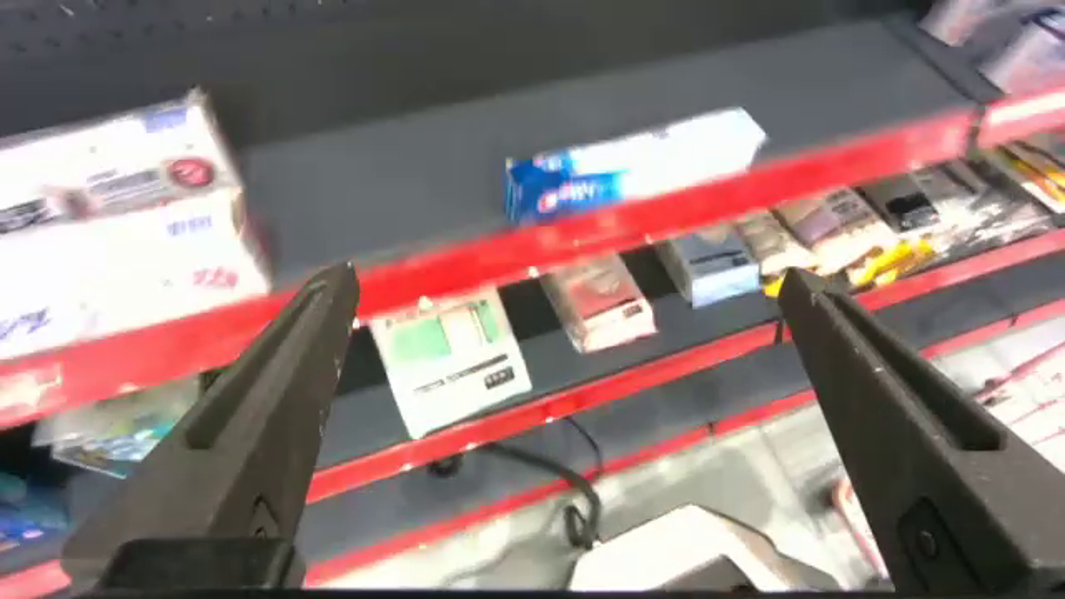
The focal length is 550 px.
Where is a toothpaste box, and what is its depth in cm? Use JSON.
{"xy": [586, 177], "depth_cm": 38.2}
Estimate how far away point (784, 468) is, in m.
1.242
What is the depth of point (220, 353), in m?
0.376
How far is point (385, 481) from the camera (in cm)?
101.0
